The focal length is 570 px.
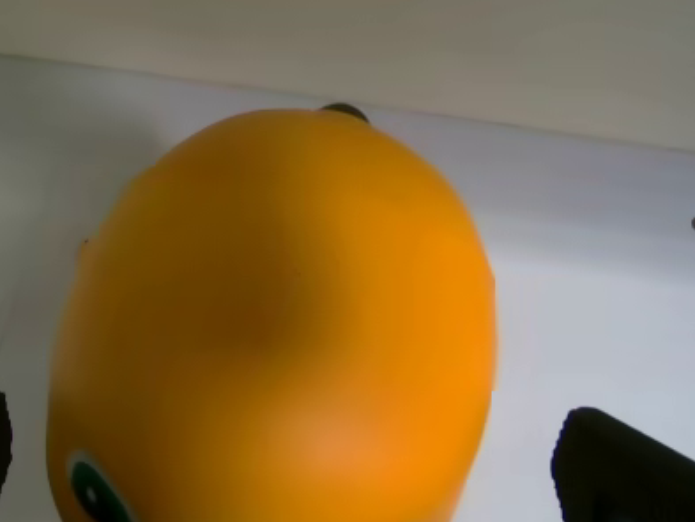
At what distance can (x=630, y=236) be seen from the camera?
25.2 cm

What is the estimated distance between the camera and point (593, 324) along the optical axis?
0.228 m

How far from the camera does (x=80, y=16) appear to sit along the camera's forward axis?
214 mm

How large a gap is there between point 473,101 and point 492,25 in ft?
0.132

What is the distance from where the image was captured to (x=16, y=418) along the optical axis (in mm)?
168

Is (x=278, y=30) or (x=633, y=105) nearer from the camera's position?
(x=278, y=30)

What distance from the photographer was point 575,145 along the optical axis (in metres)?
0.269

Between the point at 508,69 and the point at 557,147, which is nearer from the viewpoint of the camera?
the point at 508,69

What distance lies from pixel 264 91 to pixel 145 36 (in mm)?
55

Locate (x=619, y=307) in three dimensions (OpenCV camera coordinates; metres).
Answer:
(0.101, 0.017, 0.235)

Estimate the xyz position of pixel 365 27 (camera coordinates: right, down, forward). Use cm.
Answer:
(0.6, -8.9, 22.1)

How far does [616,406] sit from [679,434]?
22 millimetres

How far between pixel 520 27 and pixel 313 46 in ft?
0.251

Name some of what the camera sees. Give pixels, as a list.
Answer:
- orange toy (274, 328)

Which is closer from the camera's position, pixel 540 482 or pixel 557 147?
pixel 540 482

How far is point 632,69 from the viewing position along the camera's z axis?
0.239 metres

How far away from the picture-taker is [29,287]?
0.187 metres

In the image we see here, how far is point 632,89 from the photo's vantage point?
0.813ft
